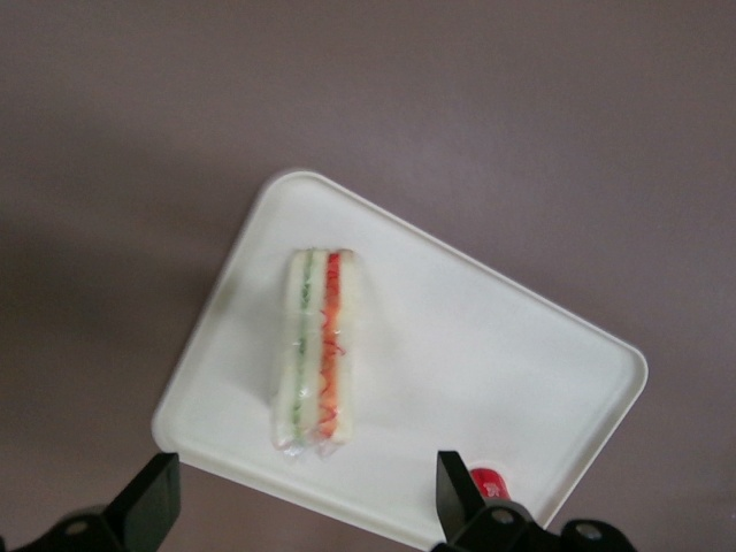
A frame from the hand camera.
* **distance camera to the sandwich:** 30.3 cm
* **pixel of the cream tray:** (483, 358)
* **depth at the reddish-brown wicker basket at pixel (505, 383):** Not in view
